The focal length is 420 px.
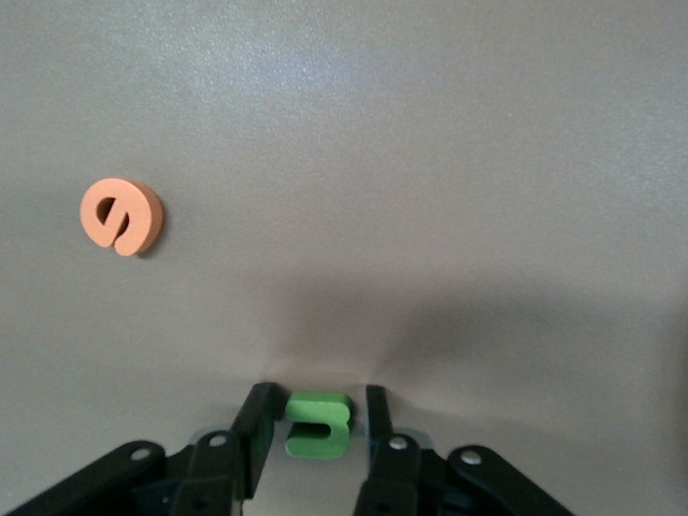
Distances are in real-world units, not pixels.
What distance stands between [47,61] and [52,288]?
0.081 m

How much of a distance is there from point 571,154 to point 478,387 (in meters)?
0.088

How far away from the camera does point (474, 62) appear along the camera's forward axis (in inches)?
5.32

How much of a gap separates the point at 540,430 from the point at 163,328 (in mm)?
146

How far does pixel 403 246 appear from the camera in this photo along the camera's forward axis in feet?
0.479

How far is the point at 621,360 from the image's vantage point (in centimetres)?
14.8

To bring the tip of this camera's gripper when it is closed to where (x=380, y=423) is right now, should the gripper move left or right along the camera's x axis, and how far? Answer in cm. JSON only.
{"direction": "right", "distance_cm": 2.1}

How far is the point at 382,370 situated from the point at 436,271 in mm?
42

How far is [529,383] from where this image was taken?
0.496 ft

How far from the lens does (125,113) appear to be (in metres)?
0.145

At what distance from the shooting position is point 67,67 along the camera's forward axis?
0.143 metres

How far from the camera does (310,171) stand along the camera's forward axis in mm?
144

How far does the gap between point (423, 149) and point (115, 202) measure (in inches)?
4.20

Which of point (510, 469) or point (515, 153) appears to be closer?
point (510, 469)

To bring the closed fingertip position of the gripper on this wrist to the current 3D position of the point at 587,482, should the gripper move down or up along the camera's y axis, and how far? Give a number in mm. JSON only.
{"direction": "down", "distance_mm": 24}

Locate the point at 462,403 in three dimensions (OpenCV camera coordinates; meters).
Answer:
(0.043, 0.053, 0.154)

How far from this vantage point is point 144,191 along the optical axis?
0.144 meters

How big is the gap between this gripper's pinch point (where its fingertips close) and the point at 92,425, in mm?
91

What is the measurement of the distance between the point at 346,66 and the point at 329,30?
0.041 feet

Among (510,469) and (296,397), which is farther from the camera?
(296,397)

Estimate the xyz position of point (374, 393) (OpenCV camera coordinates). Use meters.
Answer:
(0.010, 0.048, 0.148)

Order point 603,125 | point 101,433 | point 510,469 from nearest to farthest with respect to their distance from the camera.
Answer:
point 510,469
point 603,125
point 101,433

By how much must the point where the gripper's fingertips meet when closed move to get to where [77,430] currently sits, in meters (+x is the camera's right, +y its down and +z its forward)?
(-0.097, 0.009, 0.002)

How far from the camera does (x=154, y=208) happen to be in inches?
5.70

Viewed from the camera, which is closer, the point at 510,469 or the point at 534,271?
the point at 510,469

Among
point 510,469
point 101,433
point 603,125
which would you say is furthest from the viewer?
point 101,433

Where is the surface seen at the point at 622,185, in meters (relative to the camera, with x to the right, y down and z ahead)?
(0.093, -0.025, 0.138)
